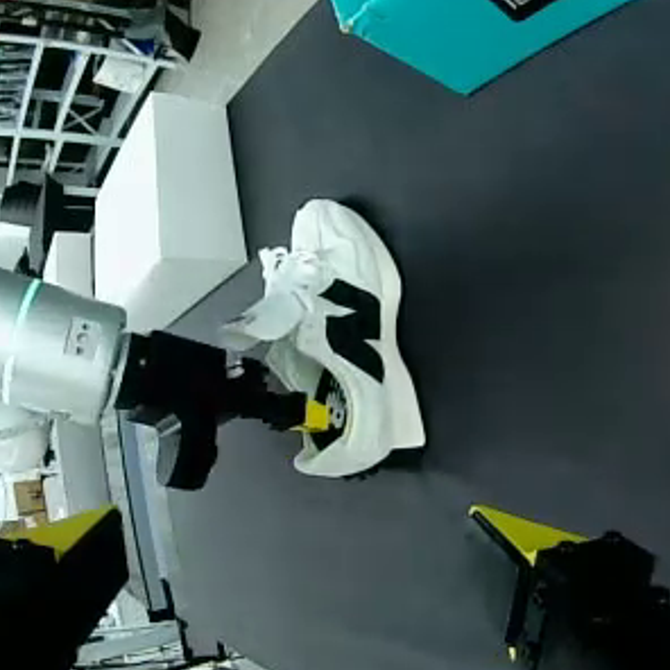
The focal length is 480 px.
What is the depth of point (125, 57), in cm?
284.1
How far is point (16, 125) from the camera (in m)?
3.234
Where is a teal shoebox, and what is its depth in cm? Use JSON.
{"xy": [460, 16], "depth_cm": 28.3}
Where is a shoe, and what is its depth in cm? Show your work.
Position in the image: (324, 315)
Edges: (280, 249), (393, 448)
Apparent size = √((393 - 280)² + (448 - 249)²) = 229 px
Actual size ≈ 22.8 cm
Distance from the camera = focal length × actual size / apparent size = 480 × 22.8 / 229 = 47.8 cm
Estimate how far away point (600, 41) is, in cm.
27.0
